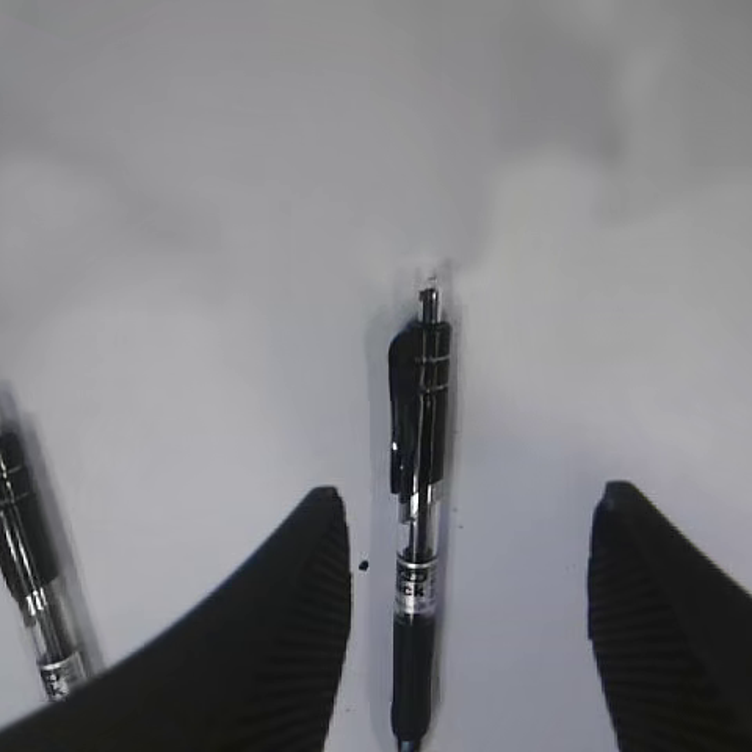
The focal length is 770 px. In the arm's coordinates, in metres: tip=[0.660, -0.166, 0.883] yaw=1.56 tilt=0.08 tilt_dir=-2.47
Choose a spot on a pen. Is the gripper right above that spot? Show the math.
Pen: at (2, 486)
Going straight down, the gripper lands at: (474, 326)
Offset right in the image ≈ -0.125 m
Offset up in the image ≈ -0.042 m
Image right, in the arm's axes = (cos(yaw), sin(yaw)) = (cos(1.56), sin(1.56)) = (0.011, 1.000)
Image up, in the arm's axes = (-sin(yaw), cos(yaw)) = (-1.000, 0.011)
Move = offset right × image right + offset up × image up = -0.125 × (0.011, 1.000) + (-0.042) × (-1.000, 0.011) = (0.041, -0.125) m
New position = tip + move = (0.660, -0.166) + (0.041, -0.125) = (0.701, -0.291) m
Length of the move = √(0.041² + (-0.125)²) = 0.132 m
Lined up (within 0.02 m)? 0.132 ≥ 0.02, so no
